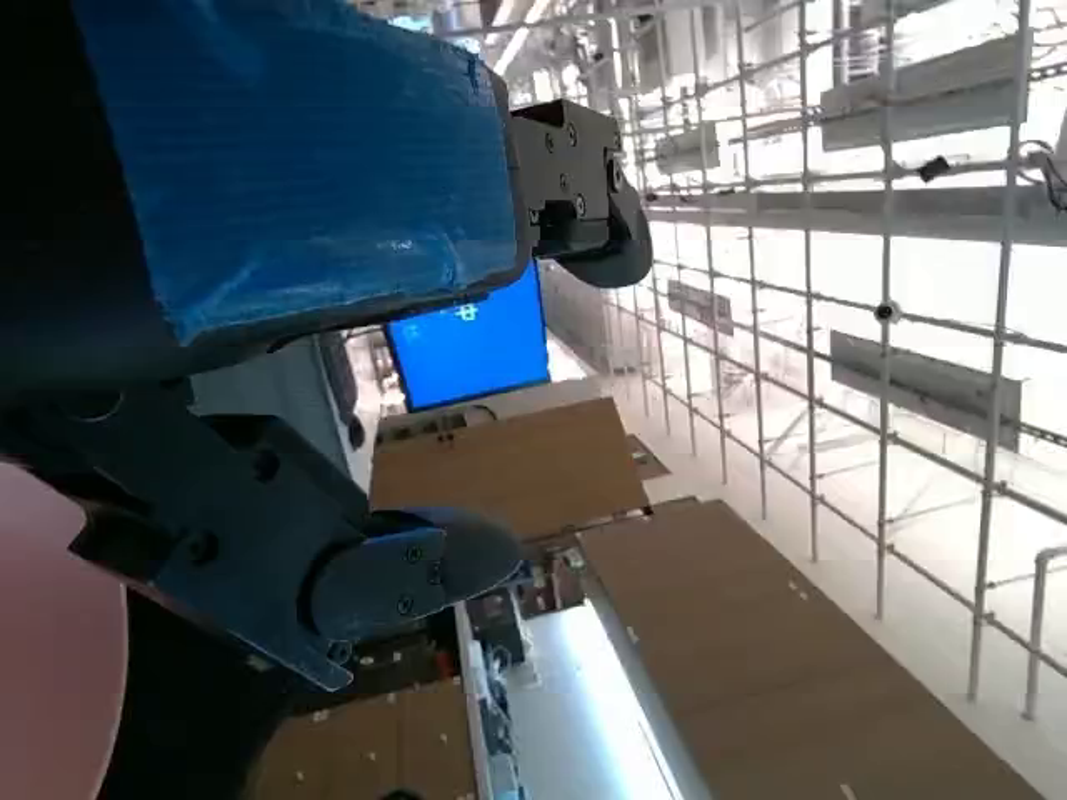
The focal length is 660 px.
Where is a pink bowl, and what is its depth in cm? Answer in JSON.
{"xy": [50, 667], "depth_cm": 28.6}
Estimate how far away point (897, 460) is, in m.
2.981
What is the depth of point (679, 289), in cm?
454.7
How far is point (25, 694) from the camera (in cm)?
27.8
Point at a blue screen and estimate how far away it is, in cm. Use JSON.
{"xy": [470, 354], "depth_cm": 138.8}
